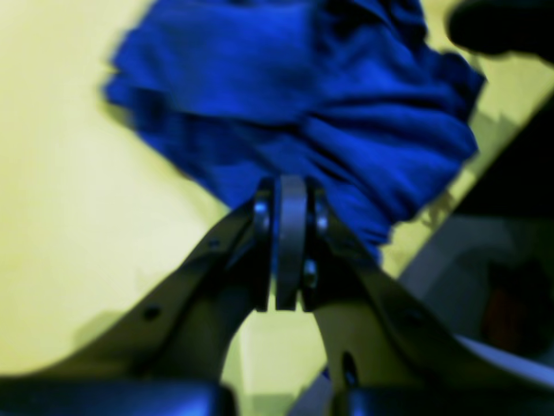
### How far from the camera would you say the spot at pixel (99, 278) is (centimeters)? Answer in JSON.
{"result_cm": 17.1}

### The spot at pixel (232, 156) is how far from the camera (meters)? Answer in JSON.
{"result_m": 0.181}

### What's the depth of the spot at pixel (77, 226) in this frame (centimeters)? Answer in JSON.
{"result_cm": 16.7}

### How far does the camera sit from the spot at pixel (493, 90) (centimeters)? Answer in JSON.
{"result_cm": 27.8}

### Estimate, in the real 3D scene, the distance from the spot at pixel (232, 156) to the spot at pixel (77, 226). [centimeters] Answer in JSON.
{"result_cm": 8.9}

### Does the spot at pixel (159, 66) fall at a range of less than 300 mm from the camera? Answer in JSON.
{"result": true}

